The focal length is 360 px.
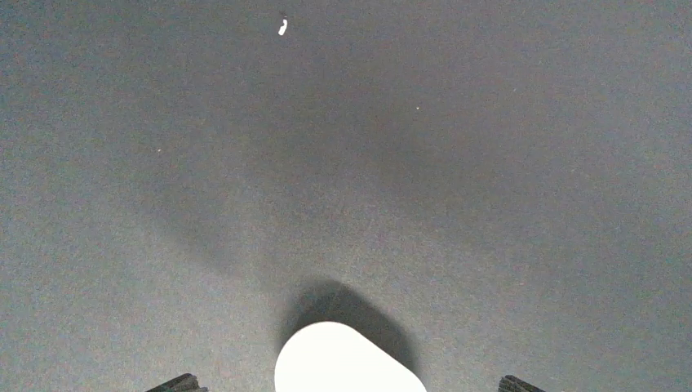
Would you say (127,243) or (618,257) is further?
(618,257)

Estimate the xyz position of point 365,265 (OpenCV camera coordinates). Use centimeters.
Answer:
(0.7, 2.8, 15.1)

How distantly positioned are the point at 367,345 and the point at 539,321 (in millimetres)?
83

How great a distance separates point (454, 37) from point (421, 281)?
0.11 m

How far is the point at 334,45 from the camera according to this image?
0.488 feet

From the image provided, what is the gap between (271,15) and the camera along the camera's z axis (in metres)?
0.15

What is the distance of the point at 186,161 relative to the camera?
0.14 meters

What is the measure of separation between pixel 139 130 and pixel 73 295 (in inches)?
2.75

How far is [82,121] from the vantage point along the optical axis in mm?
138

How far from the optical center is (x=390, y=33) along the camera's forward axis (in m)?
0.15

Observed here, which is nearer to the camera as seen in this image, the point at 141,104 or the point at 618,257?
the point at 141,104

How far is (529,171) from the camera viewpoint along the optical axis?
159 mm

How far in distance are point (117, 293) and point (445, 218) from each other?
0.14m

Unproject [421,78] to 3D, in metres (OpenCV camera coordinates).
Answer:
(0.031, -0.052, 0.153)

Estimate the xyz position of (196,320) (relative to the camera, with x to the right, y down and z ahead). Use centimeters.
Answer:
(-6.2, 4.9, 14.3)

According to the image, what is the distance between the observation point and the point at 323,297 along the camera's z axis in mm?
149

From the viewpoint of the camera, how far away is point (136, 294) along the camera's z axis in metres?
0.14

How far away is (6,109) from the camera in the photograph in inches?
5.30

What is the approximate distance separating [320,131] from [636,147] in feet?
0.49

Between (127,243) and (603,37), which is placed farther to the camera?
(603,37)

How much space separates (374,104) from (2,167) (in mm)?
148
